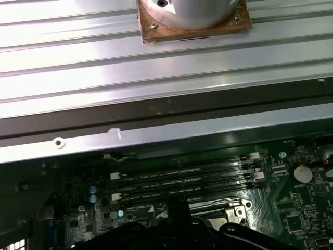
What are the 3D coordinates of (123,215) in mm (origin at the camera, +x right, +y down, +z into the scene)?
(-44, 93, 215)

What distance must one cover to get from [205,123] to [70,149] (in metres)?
0.06

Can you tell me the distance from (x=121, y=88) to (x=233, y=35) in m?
0.18

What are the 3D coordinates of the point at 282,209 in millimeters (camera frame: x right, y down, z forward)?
(126, 88, 220)

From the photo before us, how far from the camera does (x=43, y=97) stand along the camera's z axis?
0.884ft

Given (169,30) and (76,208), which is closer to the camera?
(76,208)

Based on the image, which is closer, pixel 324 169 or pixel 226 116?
pixel 226 116

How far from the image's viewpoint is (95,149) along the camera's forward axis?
0.08 metres

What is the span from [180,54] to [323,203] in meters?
0.25

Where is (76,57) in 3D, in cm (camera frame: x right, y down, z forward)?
(-12.2, -9.7, 28.3)

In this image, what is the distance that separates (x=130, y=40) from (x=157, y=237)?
0.870ft

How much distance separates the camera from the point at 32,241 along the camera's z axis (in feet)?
0.59

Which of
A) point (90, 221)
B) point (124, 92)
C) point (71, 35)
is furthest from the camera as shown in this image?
point (71, 35)

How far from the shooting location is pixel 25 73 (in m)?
0.28

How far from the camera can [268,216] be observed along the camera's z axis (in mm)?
218

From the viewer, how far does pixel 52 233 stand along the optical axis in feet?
0.67

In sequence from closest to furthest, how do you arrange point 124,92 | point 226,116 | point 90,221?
point 226,116 < point 90,221 < point 124,92

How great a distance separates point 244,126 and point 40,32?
32.4 cm

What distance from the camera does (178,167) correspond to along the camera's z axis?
228 mm

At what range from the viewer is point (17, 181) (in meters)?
0.13

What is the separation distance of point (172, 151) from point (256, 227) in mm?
119

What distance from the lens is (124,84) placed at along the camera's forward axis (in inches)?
10.81

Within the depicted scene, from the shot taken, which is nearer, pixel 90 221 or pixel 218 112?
pixel 218 112
